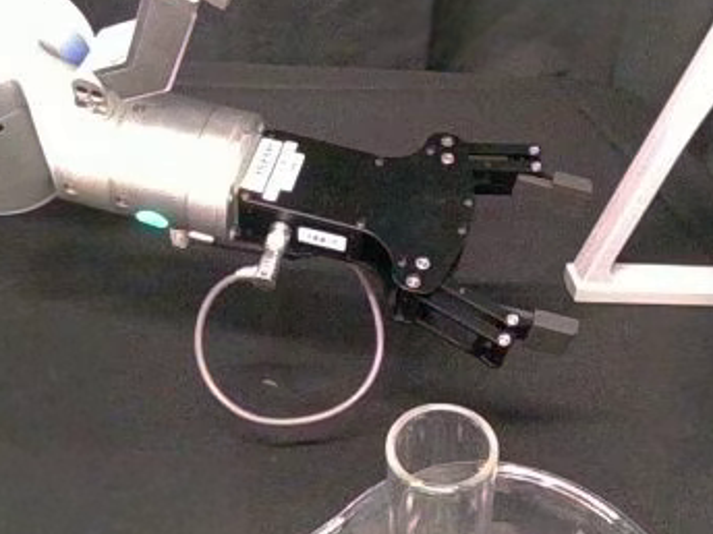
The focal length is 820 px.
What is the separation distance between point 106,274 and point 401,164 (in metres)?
0.210

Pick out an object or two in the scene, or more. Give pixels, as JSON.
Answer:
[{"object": "tube", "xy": [442, 506]}]

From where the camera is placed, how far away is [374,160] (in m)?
0.360

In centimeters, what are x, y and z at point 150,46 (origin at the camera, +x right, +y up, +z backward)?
(-7.3, 7.8, -29.1)

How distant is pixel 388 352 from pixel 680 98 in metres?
0.206

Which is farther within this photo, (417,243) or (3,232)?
(3,232)

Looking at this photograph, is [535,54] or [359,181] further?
[535,54]

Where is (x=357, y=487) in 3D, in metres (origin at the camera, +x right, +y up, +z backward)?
(0.001, -0.100, -0.366)

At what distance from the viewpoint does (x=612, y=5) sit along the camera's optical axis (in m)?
0.765

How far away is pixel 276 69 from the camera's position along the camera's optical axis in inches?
29.79

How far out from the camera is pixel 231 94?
2.330 ft

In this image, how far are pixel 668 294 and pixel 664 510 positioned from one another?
16.6 centimetres

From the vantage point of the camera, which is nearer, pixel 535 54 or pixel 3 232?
pixel 3 232

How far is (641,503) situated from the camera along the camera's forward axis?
0.375 m

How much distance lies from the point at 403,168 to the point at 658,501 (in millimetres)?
197

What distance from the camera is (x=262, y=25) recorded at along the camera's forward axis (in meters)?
0.749

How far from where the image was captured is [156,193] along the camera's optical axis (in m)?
0.341

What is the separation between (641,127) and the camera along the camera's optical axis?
72.1 cm
